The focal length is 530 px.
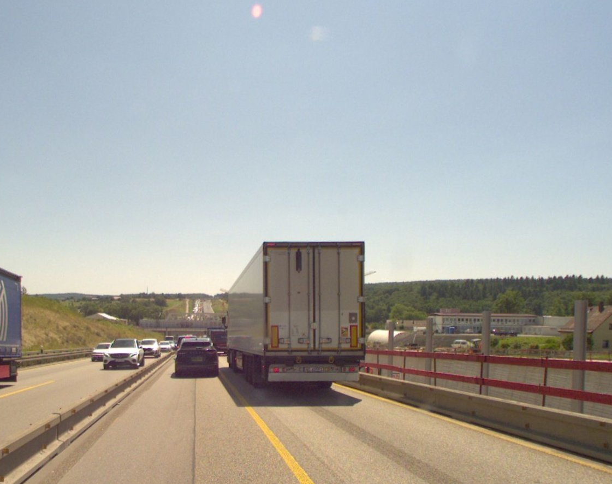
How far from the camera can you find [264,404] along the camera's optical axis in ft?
39.1

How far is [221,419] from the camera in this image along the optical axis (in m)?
9.49

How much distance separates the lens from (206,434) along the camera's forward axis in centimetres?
792

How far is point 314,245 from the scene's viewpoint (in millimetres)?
13691

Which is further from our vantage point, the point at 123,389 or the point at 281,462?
the point at 123,389

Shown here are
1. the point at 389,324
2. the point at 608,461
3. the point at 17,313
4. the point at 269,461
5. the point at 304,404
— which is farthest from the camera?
the point at 389,324

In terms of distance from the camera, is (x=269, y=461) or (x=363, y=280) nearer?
(x=269, y=461)

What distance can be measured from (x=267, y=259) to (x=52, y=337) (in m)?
48.8

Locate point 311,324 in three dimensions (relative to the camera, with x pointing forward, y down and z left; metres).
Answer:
(13.38, 2.04, -0.09)

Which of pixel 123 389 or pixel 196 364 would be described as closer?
pixel 123 389

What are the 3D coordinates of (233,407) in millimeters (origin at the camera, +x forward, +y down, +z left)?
(11193, 3560, 1572)

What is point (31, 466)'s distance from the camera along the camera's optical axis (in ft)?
16.8

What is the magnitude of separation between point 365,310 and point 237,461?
798 cm

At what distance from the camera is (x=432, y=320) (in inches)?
1055

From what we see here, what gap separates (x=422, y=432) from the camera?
28.7 ft

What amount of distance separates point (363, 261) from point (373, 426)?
5415 mm

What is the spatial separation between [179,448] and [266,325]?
6.43 meters

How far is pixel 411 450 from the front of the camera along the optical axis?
7.27 metres

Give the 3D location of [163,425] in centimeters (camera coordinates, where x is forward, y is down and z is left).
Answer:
(864, 313, 246)

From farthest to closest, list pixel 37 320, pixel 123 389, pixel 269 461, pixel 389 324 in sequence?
pixel 37 320 → pixel 389 324 → pixel 123 389 → pixel 269 461

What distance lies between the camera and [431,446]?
7.54 m

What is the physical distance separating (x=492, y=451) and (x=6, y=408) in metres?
9.59

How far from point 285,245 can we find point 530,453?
7.59 meters
